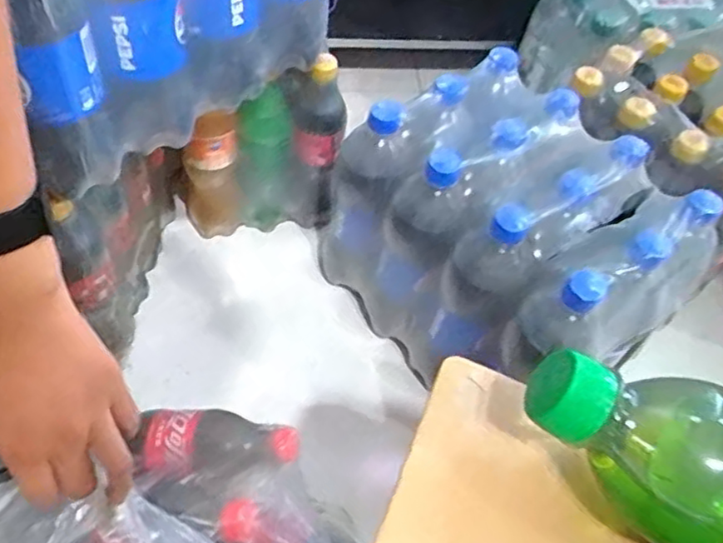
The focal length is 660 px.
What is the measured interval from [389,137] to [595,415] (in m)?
0.443

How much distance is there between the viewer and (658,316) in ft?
1.959

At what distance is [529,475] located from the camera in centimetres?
26.8

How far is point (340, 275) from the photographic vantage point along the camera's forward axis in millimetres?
782

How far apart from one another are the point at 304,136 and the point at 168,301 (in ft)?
0.842

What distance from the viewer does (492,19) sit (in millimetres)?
982

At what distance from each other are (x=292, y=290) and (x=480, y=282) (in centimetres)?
28.5

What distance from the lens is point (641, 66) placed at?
803 millimetres

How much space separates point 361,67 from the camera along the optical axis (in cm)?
106.5

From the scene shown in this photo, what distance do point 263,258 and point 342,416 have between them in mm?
232

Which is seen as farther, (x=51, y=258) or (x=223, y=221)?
(x=223, y=221)

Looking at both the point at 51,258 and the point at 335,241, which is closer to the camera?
the point at 51,258

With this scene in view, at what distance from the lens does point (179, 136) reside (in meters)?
0.565

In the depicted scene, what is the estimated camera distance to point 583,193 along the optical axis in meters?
0.601

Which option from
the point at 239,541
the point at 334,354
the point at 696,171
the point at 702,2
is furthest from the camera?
the point at 702,2

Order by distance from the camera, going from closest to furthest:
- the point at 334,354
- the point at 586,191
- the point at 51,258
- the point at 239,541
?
the point at 51,258, the point at 239,541, the point at 586,191, the point at 334,354

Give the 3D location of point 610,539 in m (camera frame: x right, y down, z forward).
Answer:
(0.097, 0.104, 0.264)

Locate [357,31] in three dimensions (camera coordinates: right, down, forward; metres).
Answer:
(-0.007, -0.373, 1.024)

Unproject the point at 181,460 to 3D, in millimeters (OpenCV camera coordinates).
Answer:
(-151, 159, 544)

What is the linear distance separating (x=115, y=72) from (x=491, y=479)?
0.398 metres

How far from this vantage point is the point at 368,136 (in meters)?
0.643

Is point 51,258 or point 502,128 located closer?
point 51,258

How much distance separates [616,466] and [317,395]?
0.508m
